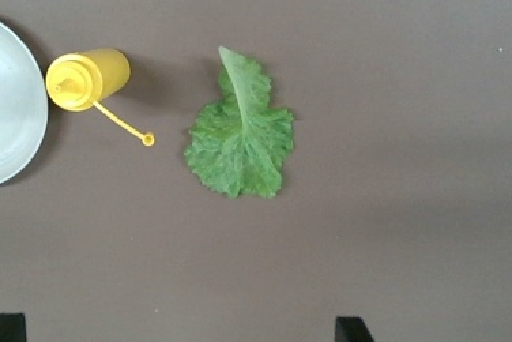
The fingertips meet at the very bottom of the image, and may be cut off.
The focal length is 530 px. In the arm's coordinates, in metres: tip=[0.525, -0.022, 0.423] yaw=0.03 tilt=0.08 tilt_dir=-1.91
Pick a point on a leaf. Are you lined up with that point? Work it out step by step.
Leaf: pixel (241, 131)
Where the gripper would land: (217, 118)
Gap right in the picture: about 0.026 m
Gap up in the picture: about -0.012 m
Picture right, in the arm's axes = (cos(yaw), sin(yaw)) = (cos(0.03), sin(0.03)) = (1.000, 0.030)
Picture up, in the arm's axes = (-sin(yaw), cos(yaw)) = (-0.030, 1.000)
Move = gap right * picture right + gap up * picture up = 0.026 * (1.000, 0.030) + (-0.012) * (-0.030, 1.000) = (0.026, -0.011) m
New position = tip + move = (0.525, -0.022) + (0.026, -0.011) = (0.551, -0.033) m
Length of the move = sqrt(0.026^2 + (-0.011)^2) = 0.028 m
Lined up (within 0.02 m)? 0.028 >= 0.02, so no
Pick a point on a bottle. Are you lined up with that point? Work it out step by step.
Bottle: pixel (87, 76)
Where the gripper would land: (217, 118)
Gap right in the picture: about -0.099 m
Gap up in the picture: about 0.057 m
Picture right, in the arm's axes = (cos(yaw), sin(yaw)) = (cos(0.03), sin(0.03)) = (1.000, 0.030)
Picture up, in the arm's axes = (-sin(yaw), cos(yaw)) = (-0.030, 1.000)
Move = gap right * picture right + gap up * picture up = -0.099 * (1.000, 0.030) + 0.057 * (-0.030, 1.000) = (-0.101, 0.054) m
New position = tip + move = (0.525, -0.022) + (-0.101, 0.054) = (0.424, 0.032) m
Length of the move = sqrt((-0.101)^2 + 0.054^2) = 0.115 m
Lined up (within 0.02 m)? 0.115 >= 0.02, so no
